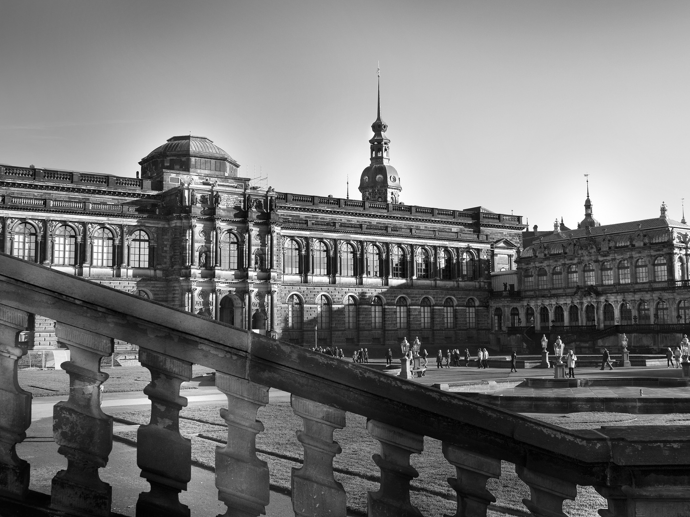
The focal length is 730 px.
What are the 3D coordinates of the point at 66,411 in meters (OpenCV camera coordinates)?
(-1.25, 0.69, 3.27)

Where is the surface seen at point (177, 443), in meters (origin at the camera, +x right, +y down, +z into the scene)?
(-0.77, 0.86, 3.37)

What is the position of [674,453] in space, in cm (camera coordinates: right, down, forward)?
(154, 91, 339)

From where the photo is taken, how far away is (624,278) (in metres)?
65.7

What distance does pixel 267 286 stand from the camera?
5914cm

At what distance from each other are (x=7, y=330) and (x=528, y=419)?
2.51m

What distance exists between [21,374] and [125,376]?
3.81 metres

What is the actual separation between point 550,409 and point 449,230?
5287cm

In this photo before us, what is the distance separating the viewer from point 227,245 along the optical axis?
5887 centimetres

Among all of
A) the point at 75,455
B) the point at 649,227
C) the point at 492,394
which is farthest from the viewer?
the point at 649,227

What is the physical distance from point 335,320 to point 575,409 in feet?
144

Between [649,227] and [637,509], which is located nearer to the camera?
[637,509]

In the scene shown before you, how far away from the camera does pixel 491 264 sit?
7553 cm

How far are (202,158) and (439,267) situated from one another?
82.5 feet

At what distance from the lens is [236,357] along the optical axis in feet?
11.3

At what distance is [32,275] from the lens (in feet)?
10.8

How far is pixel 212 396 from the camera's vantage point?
17429 mm

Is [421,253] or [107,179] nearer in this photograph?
[107,179]

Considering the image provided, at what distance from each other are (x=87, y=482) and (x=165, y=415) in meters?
0.44

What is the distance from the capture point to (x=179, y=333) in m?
3.37

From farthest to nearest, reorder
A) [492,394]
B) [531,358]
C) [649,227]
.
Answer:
[649,227] → [531,358] → [492,394]

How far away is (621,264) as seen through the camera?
216ft

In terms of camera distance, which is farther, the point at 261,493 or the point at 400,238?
the point at 400,238
